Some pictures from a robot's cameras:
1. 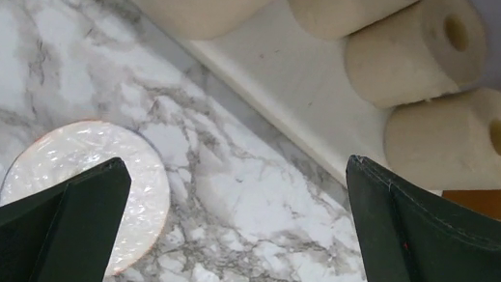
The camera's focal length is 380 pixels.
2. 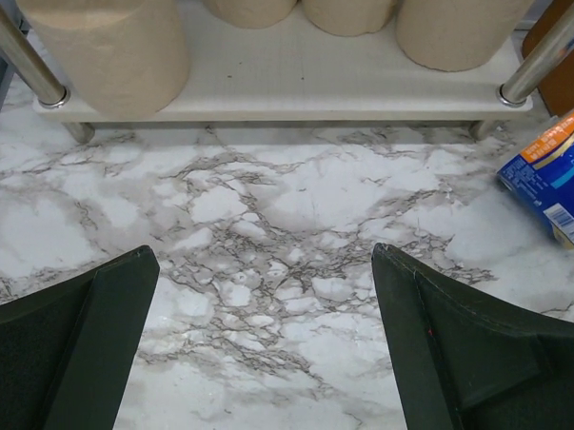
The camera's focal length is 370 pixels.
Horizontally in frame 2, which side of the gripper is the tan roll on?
left

